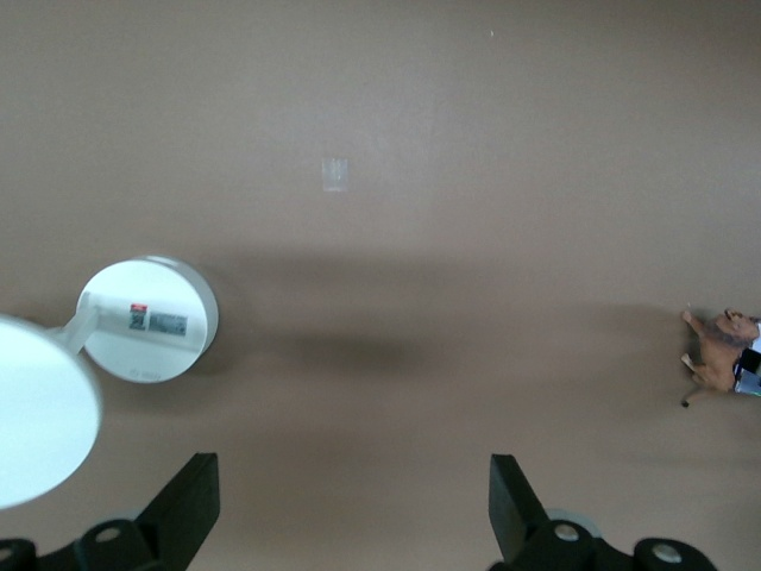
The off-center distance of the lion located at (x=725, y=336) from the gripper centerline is 34.5 centimetres right.
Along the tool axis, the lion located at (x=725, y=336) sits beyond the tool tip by 28.4 centimetres.
